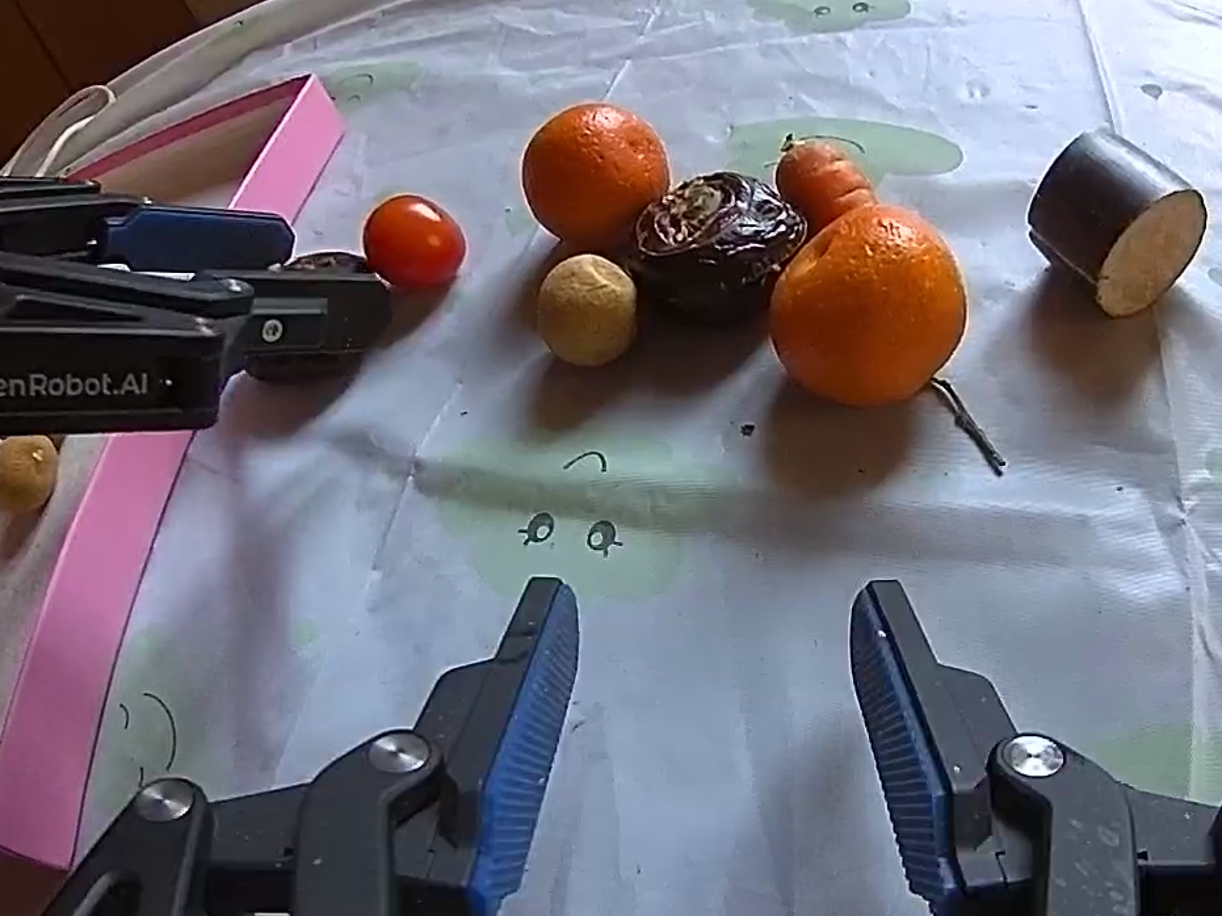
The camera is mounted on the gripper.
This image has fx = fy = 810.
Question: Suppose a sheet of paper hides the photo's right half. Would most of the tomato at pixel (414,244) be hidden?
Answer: no

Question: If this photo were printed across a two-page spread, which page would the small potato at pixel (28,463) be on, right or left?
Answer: left

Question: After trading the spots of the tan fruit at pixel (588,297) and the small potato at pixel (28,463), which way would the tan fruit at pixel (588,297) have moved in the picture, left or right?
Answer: left

